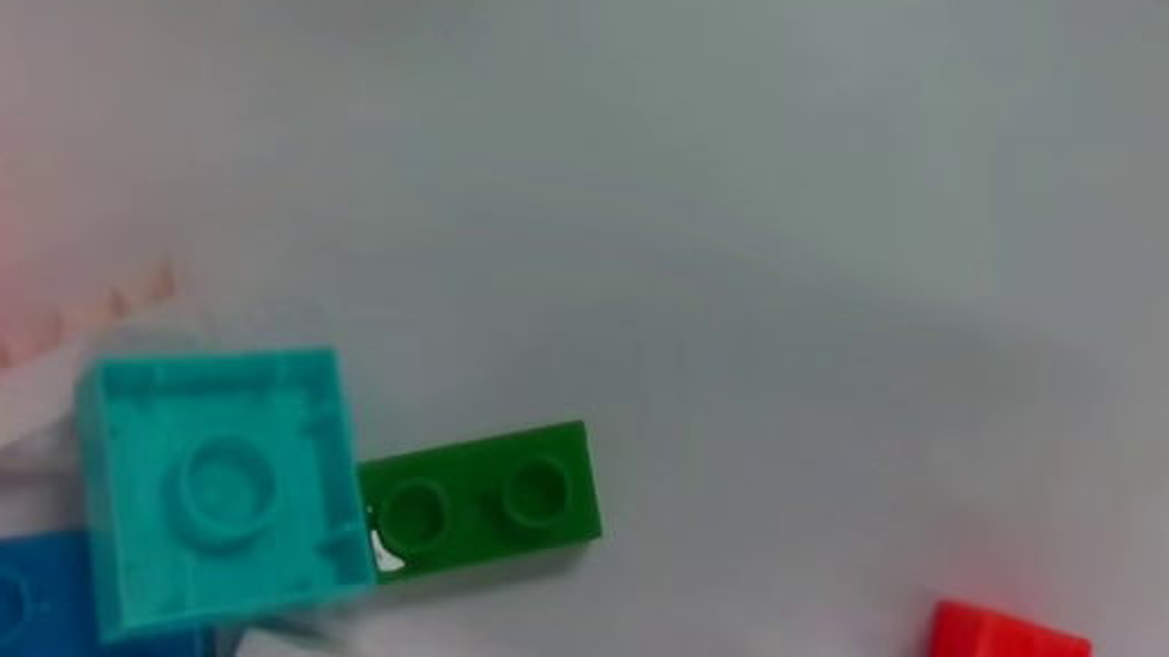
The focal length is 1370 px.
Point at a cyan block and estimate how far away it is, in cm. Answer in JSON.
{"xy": [220, 488], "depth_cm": 17.2}
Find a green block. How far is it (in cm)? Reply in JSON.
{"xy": [479, 497], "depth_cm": 18.1}
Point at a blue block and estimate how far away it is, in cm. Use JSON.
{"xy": [3, 599], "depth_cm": 17.0}
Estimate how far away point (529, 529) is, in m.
0.180
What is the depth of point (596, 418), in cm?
19.5
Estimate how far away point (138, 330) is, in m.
0.179
